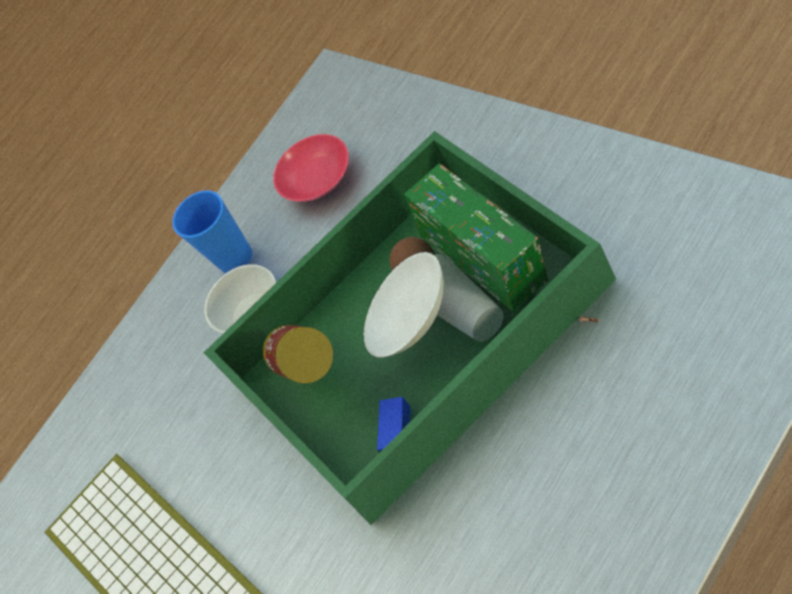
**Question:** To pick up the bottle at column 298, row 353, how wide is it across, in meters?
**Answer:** The bottle at column 298, row 353: about 0.06 m.

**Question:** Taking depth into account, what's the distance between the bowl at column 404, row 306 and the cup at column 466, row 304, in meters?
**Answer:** The distance is about 0.09 m.

